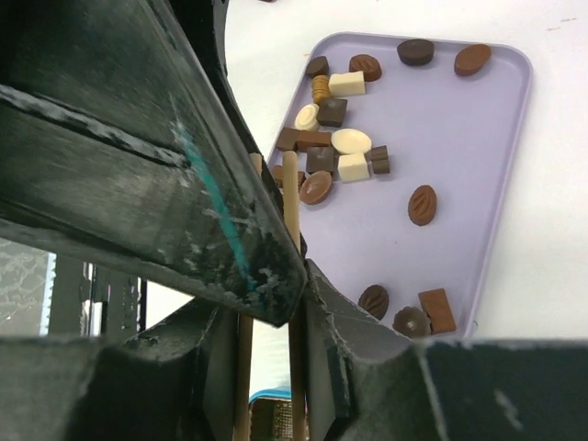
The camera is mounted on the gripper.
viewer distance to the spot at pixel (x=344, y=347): 6.9 centimetres
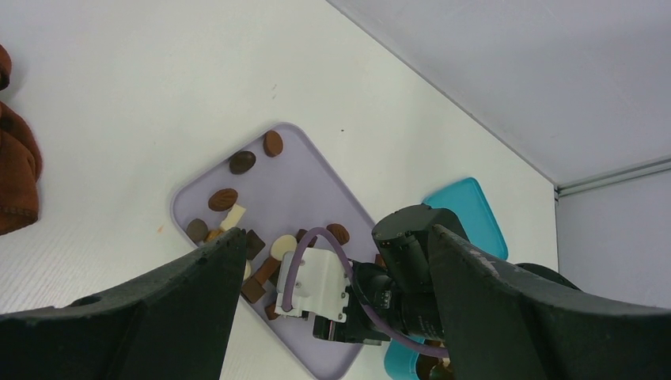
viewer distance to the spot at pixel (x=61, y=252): 32.1 centimetres
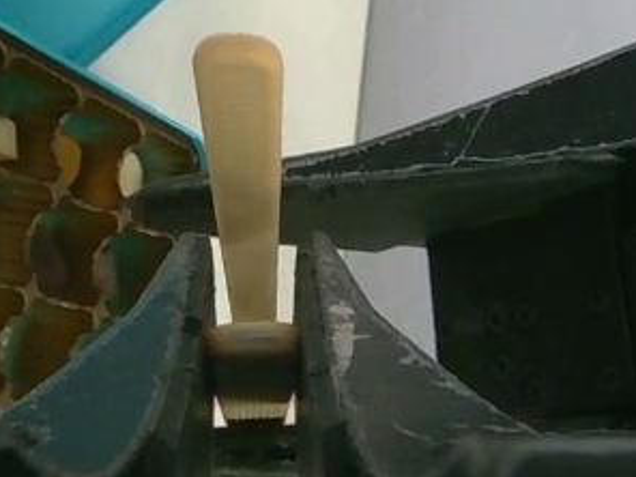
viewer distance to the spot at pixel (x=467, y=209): 17.7 centimetres
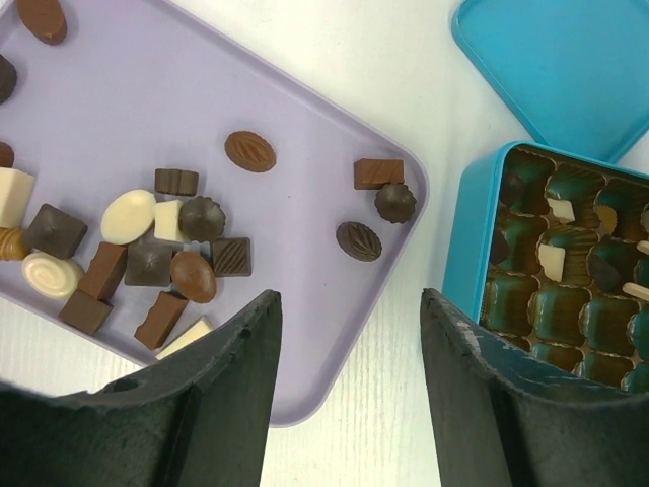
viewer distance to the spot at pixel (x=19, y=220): 28.9 centimetres
